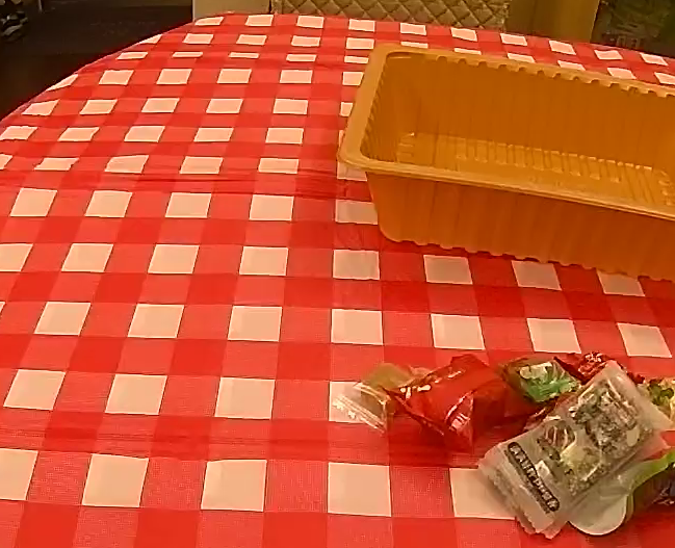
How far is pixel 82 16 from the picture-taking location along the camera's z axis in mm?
3087

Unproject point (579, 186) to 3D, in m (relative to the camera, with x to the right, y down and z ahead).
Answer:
(0.179, -0.069, 0.562)

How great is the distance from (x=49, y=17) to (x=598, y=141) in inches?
121.19

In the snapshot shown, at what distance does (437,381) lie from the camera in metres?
0.348

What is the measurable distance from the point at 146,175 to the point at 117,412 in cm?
22.1

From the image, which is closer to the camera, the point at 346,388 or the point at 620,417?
the point at 620,417

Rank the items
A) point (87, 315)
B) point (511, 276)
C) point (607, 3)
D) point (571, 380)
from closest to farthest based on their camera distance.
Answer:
1. point (571, 380)
2. point (87, 315)
3. point (511, 276)
4. point (607, 3)

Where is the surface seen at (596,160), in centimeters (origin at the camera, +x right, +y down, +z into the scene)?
(20.4, -9.6, 59.5)

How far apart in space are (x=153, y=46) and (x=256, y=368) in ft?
1.596

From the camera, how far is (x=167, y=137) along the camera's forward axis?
1.939ft

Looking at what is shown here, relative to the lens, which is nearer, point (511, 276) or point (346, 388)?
point (346, 388)

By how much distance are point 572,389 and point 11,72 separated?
109.32 inches

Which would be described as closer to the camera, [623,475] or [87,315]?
[623,475]

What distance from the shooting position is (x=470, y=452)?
35.2 cm

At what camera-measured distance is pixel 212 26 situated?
0.802m

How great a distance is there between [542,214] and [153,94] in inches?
14.72

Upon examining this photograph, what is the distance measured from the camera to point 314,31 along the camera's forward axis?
79.5cm

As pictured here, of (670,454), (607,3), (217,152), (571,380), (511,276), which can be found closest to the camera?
(670,454)

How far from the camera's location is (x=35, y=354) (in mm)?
397

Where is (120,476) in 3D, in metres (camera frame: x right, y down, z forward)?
(-0.100, 0.088, 0.334)

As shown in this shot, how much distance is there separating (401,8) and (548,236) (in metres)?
1.024

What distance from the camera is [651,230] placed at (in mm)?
435

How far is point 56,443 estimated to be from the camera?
34.7 cm
